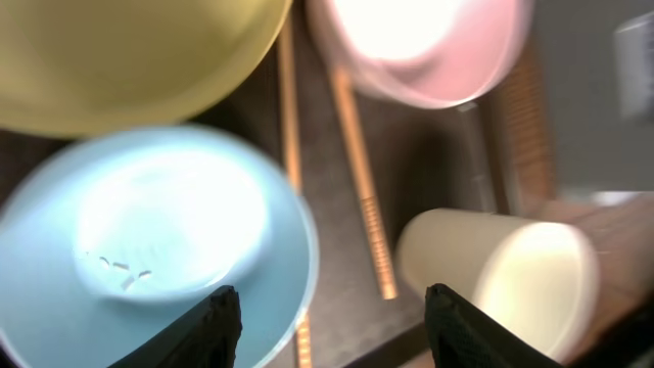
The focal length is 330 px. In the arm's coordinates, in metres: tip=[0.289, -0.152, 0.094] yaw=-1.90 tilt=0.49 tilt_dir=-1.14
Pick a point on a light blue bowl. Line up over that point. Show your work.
Light blue bowl: pixel (66, 330)
Spot straight below the gripper: (267, 225)
Gap right in the picture ≈ -0.089 m
Gap up in the picture ≈ -0.034 m
Picture right, in the arm's axes = (cos(yaw), sin(yaw)) = (cos(-1.90), sin(-1.90)) = (-0.323, -0.946)
Picture up, in the arm's axes = (-sin(yaw), cos(yaw)) = (0.946, -0.323)
Move = gap right × picture right + gap up × picture up = -0.089 × (-0.323, -0.946) + (-0.034) × (0.946, -0.323) = (-0.003, 0.095) m
Goal = tip + move = (0.289, -0.152) + (-0.003, 0.095) = (0.286, -0.057) m
Distance to move = √((-0.003)² + 0.095²) = 0.095 m
Lined up before moving (within 0.02 m)? 0.095 ≥ 0.02, so no
